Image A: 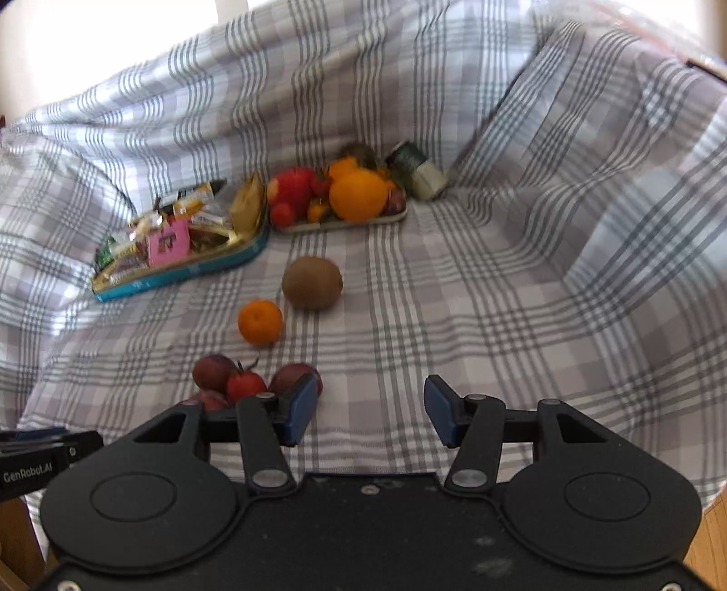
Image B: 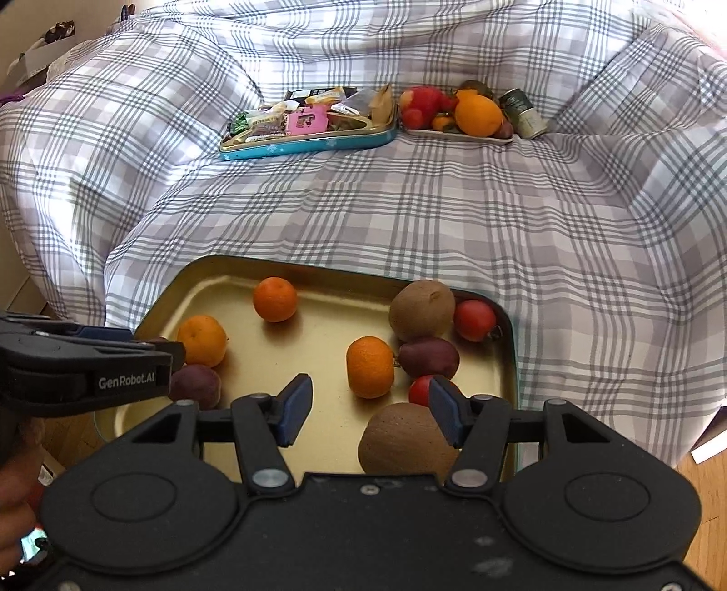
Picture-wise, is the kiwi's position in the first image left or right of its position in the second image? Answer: left
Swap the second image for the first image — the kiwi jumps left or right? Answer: left
